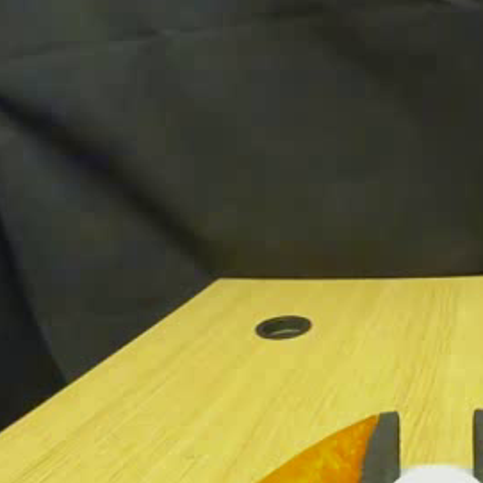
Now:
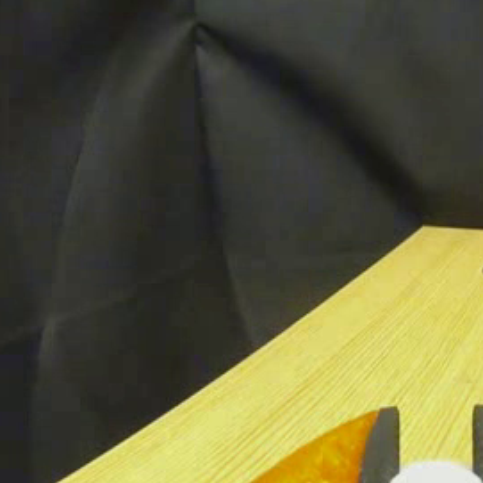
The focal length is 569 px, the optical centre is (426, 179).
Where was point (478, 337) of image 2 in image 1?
[220, 407]
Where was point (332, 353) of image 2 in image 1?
[79, 426]
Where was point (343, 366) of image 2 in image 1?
[82, 438]
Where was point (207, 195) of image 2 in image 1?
[5, 259]
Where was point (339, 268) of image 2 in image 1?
[139, 325]
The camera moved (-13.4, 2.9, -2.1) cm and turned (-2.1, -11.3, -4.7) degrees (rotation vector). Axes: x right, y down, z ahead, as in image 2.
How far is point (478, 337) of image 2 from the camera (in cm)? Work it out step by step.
Same point in image 1: (220, 407)
Lens distortion: too large to triangulate
Estimated depth ≈ 43.7 cm
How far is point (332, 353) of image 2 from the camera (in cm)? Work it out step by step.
Same point in image 1: (79, 426)
Lens distortion: too large to triangulate
Estimated depth ≈ 40.6 cm
